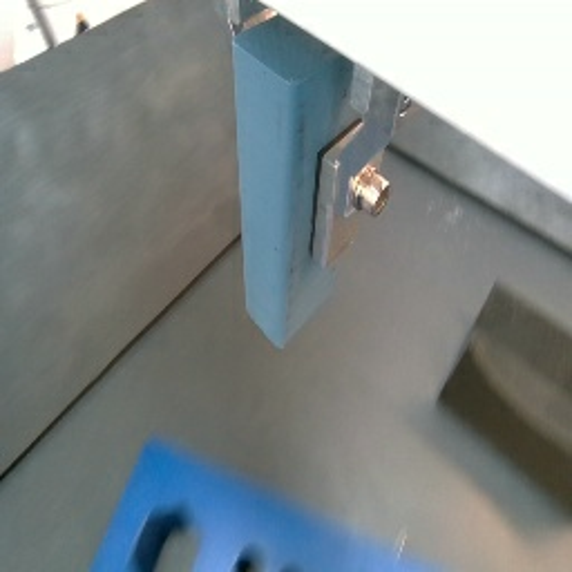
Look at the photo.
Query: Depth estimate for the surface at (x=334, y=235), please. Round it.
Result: About 14 cm.
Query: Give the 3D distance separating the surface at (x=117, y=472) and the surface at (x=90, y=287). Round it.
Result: About 13 cm.
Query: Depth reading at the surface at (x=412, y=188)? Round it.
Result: About 47 cm.
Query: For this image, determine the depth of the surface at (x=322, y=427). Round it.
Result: About 31 cm.
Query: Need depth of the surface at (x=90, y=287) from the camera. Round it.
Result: About 33 cm.
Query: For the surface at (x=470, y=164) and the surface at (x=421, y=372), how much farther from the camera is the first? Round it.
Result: About 11 cm.
